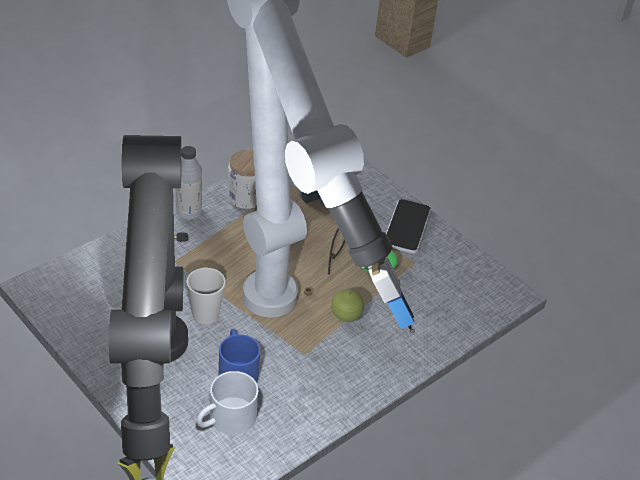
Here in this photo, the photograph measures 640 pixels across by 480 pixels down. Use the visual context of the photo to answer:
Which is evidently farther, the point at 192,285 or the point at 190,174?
the point at 190,174

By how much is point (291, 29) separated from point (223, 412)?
2.219ft

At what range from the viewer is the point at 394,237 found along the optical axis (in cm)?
234.6

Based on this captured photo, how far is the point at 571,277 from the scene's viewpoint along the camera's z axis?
137.56 inches

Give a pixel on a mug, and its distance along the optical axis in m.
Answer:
(239, 354), 2.048 m

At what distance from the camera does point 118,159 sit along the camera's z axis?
3738 millimetres

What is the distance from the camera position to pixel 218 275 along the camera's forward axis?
210.8cm

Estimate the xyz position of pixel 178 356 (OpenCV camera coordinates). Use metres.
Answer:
(-0.270, 0.222, 2.053)

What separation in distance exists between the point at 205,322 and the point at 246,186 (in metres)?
0.355

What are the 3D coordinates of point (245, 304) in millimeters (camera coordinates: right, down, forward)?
(-150, 130, 2168)

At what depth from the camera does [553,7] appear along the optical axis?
186.20 inches

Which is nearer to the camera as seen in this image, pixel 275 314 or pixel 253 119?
pixel 253 119

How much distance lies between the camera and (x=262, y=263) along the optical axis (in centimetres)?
209.0

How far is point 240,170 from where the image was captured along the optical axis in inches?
91.07

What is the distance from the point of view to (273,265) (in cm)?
208.4

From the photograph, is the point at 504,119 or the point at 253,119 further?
the point at 504,119

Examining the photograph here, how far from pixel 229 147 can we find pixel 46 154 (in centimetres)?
63.4

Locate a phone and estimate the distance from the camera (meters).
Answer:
[408,225], 2.379 meters

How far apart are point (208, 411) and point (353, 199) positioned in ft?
1.638
